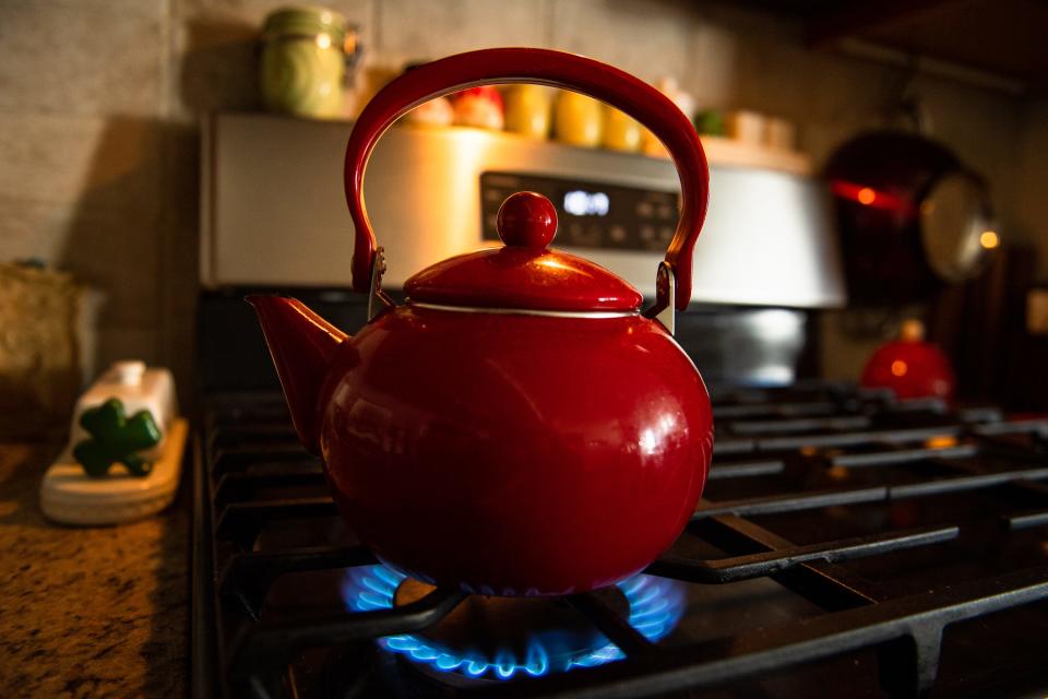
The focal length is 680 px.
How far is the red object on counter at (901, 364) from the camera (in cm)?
104.4
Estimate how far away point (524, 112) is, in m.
0.920
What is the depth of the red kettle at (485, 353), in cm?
30.9
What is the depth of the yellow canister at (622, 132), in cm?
97.5
